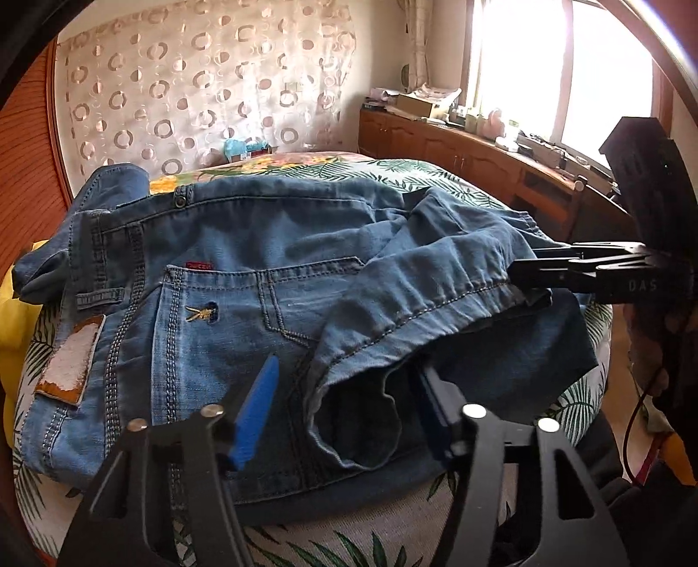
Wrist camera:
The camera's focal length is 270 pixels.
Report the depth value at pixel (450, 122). 139.0 cm
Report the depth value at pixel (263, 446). 10.2 cm
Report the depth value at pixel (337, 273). 17.3 cm
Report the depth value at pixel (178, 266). 16.3 cm
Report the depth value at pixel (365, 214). 22.3 cm
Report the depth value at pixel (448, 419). 6.8 cm
